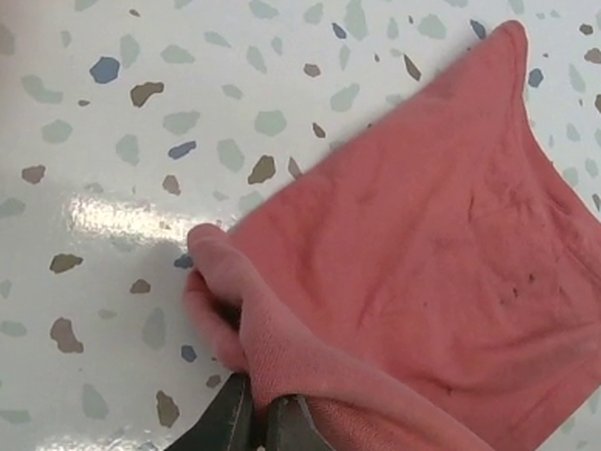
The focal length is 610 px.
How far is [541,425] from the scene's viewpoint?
1.291 ft

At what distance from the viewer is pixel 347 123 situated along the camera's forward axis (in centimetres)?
36.8

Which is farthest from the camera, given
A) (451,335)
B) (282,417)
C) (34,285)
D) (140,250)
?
(451,335)

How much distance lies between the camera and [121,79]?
0.31 metres

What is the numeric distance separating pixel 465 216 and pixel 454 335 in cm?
7.7

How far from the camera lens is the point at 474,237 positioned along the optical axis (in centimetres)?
39.2

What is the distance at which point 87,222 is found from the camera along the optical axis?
0.979 feet

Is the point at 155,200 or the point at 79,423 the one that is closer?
the point at 79,423

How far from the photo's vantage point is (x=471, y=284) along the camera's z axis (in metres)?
0.39

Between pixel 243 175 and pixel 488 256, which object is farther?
pixel 488 256

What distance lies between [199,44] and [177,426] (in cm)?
20.3

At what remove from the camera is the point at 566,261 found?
41.8 cm

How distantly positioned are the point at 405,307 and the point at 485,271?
67 millimetres

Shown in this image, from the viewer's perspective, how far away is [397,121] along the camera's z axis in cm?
37.1

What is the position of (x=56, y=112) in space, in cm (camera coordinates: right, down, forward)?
(-11.8, -5.4, 29.8)

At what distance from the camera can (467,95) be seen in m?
0.39

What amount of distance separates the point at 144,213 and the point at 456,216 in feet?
0.64

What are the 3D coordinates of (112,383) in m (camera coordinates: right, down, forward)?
(-0.094, 0.079, 0.294)

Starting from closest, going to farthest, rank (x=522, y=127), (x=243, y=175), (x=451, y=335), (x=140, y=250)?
1. (x=140, y=250)
2. (x=243, y=175)
3. (x=451, y=335)
4. (x=522, y=127)

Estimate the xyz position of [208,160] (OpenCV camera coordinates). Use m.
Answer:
(-0.049, -0.034, 0.328)

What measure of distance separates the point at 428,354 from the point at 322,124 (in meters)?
0.15

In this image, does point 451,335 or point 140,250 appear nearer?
point 140,250

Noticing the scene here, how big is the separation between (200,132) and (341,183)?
8.4 cm
